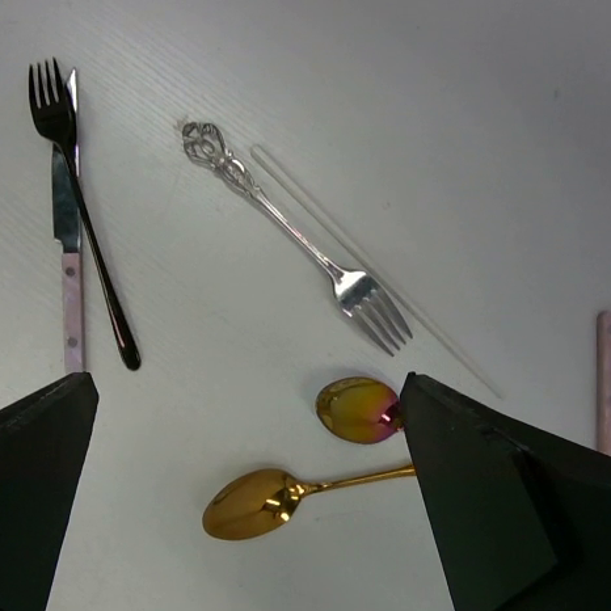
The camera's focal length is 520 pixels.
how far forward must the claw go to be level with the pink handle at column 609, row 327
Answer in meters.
0.130m
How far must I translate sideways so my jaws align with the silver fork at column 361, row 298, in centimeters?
right 7.4cm
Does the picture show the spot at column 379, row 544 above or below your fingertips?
below
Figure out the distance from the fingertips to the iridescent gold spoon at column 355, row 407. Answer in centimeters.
18.6cm
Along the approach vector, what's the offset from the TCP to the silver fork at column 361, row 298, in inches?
5.7in
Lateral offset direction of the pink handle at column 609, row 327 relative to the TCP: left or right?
right
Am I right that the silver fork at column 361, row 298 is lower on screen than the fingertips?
no
